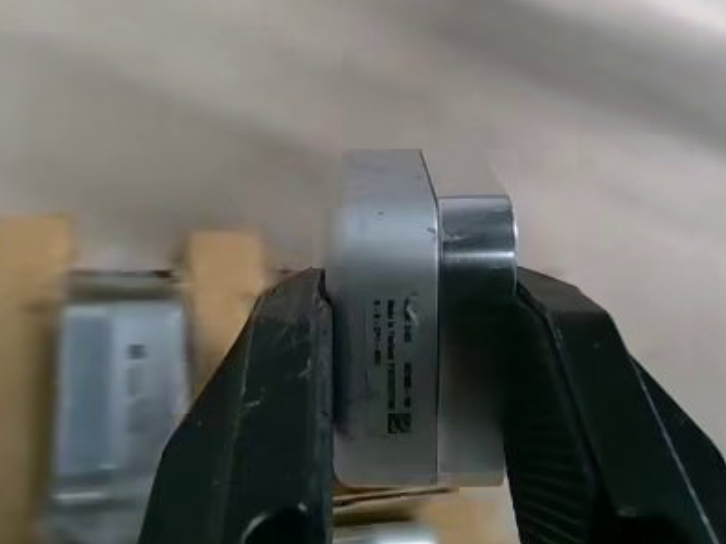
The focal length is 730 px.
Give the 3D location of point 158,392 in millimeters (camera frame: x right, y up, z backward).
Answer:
(-38, -22, -134)

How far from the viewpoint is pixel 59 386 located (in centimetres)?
12.9

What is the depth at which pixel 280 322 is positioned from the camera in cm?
8.0

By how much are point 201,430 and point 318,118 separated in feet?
0.594

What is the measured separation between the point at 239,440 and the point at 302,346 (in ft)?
0.048

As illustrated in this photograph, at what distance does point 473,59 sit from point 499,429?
207 mm

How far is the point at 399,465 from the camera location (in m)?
0.089

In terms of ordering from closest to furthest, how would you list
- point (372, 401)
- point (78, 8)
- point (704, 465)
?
point (704, 465), point (372, 401), point (78, 8)

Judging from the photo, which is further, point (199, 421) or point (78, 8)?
point (78, 8)

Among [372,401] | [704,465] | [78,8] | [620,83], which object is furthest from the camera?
[620,83]

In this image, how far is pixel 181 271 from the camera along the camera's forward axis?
0.521 feet

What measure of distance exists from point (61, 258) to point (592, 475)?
0.413 ft

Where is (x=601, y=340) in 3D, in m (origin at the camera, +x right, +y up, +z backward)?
(0.024, -0.007, -0.075)

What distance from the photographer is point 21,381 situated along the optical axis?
0.138 m

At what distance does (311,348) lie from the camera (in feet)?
0.245

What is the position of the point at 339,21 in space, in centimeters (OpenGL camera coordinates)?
(-0.9, 9.1, -25.9)

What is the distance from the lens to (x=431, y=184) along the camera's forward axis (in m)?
0.089

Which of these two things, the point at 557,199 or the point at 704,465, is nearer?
the point at 704,465

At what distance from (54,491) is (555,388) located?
91 millimetres

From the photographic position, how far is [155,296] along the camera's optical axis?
0.472ft

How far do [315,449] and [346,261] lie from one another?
2.3cm

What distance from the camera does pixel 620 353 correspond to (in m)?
0.073

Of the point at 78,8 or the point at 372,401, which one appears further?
the point at 78,8
